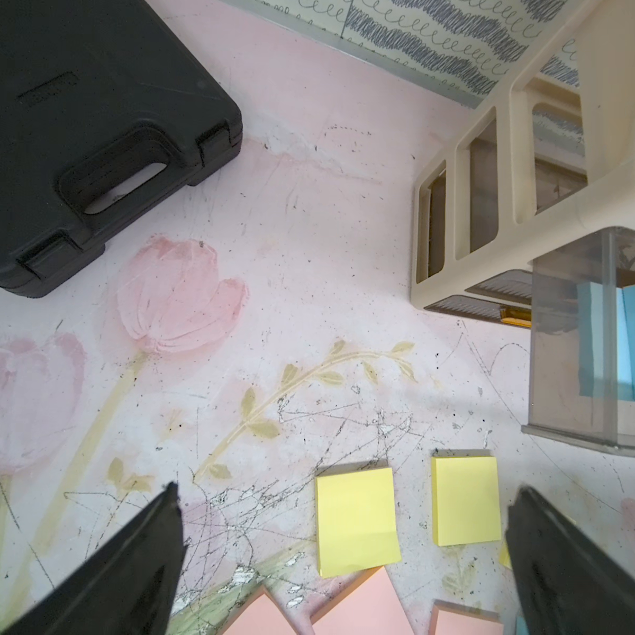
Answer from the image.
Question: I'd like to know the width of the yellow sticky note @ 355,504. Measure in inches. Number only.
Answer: 3.0

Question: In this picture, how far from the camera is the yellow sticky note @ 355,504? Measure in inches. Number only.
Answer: 13.2

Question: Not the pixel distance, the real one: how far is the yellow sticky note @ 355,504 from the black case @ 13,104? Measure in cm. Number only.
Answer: 41.1

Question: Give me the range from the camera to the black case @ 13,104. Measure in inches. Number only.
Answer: 10.4

